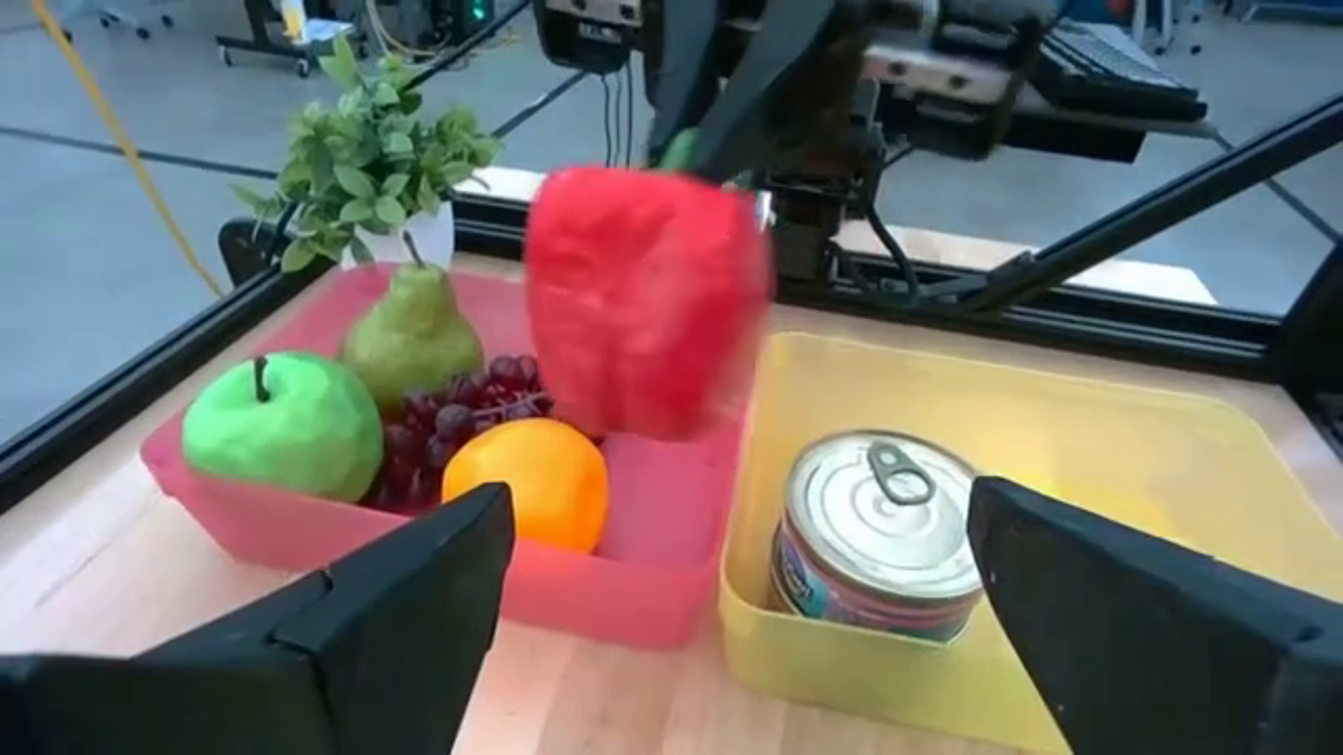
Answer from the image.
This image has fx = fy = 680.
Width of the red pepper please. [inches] 2.6
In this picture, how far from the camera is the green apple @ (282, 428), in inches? 11.3
